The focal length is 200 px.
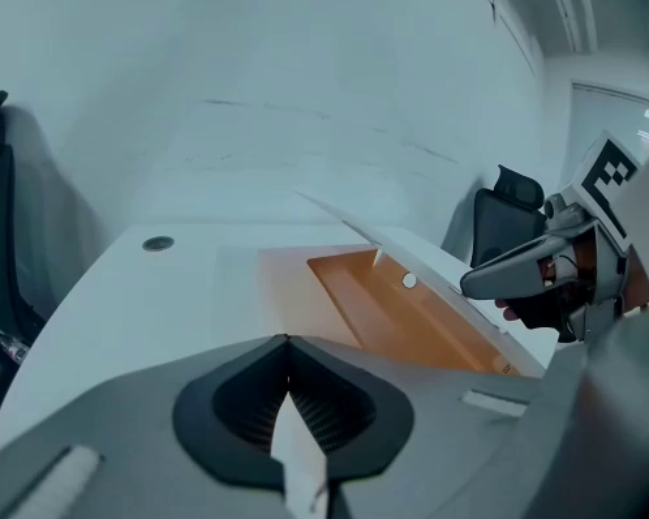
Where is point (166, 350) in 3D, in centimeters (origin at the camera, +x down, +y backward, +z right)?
(11.1, -17.4, -17.7)

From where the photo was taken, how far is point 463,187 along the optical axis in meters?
0.89

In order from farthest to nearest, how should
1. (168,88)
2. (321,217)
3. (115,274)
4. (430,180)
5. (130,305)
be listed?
(430,180) → (321,217) → (168,88) → (115,274) → (130,305)

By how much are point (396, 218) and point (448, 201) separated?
14.14 inches

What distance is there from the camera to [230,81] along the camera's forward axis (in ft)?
1.06

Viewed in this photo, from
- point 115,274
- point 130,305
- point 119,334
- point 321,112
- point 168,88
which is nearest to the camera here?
point 119,334

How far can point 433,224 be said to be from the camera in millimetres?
904

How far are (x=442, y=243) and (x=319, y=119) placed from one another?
0.90 meters

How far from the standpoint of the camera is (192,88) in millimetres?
291

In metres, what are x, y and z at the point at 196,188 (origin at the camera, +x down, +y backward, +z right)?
(-0.181, -0.415, -0.326)

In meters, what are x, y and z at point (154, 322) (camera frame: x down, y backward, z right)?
(0.090, -0.195, -0.216)

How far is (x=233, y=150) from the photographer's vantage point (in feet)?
1.36

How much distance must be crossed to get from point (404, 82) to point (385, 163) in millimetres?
295

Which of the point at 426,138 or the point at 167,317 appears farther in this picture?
the point at 426,138

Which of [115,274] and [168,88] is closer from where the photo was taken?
[115,274]

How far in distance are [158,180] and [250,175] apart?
246 millimetres

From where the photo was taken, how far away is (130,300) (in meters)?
0.20

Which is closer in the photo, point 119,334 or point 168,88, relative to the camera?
point 119,334

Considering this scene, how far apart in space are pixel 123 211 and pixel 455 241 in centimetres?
148.9

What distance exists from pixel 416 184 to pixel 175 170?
0.83 meters

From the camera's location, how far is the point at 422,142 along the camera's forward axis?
654 mm

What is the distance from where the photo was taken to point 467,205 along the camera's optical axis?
97.6 centimetres

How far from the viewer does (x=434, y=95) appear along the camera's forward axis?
577 mm
